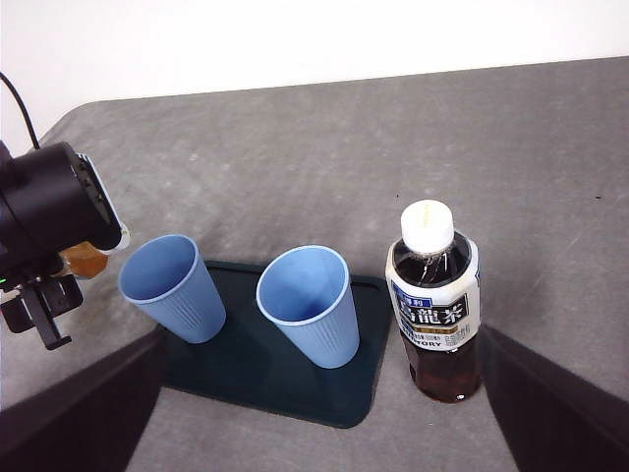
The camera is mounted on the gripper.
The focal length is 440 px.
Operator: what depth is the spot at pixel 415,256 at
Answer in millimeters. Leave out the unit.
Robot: 276
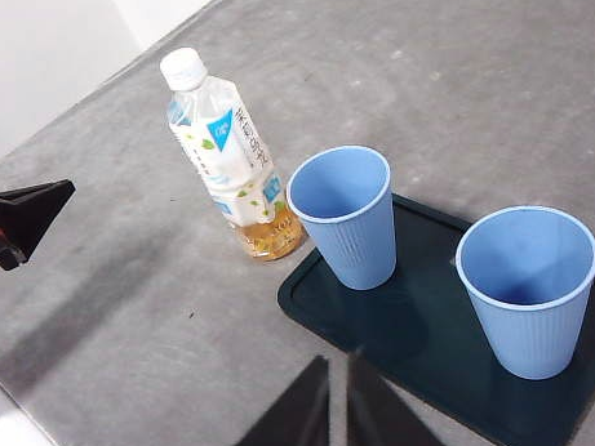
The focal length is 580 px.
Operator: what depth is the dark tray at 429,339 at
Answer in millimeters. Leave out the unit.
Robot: 446
